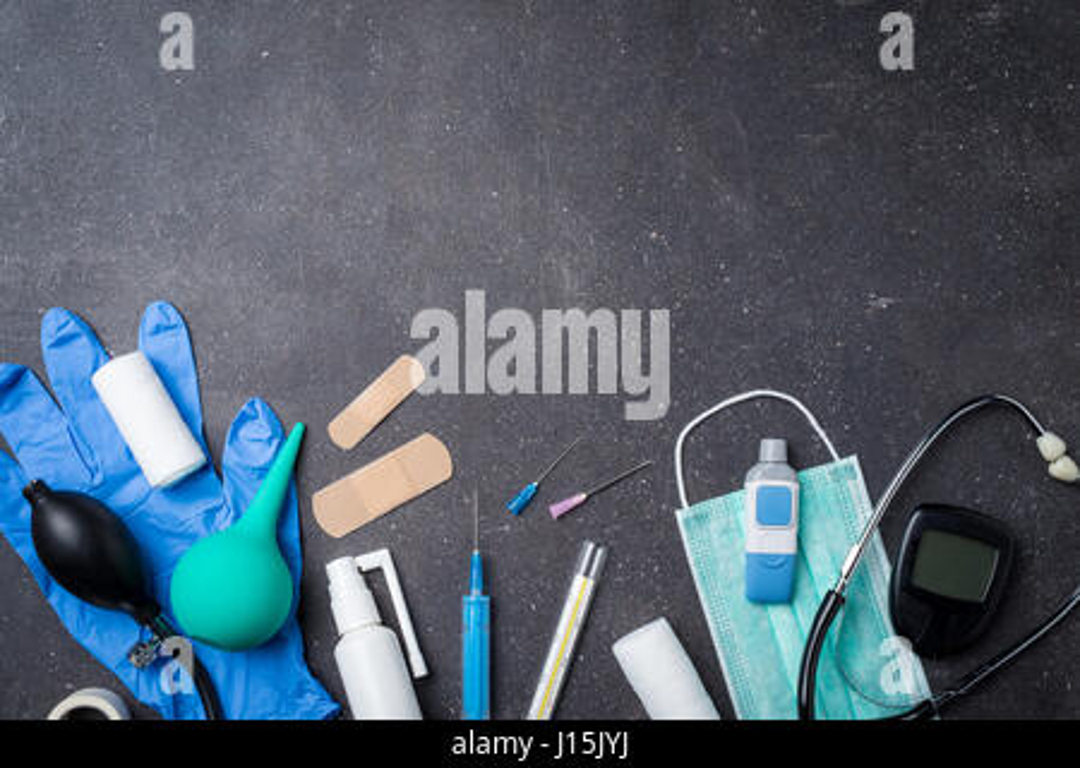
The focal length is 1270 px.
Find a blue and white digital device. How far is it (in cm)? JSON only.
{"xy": [771, 524], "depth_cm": 64.3}
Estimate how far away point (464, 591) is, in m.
0.667
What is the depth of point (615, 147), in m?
0.679
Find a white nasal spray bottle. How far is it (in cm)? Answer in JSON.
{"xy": [373, 642], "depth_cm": 64.4}
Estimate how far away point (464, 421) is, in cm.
67.2
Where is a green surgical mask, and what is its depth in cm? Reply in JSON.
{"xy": [788, 625], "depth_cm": 65.6}
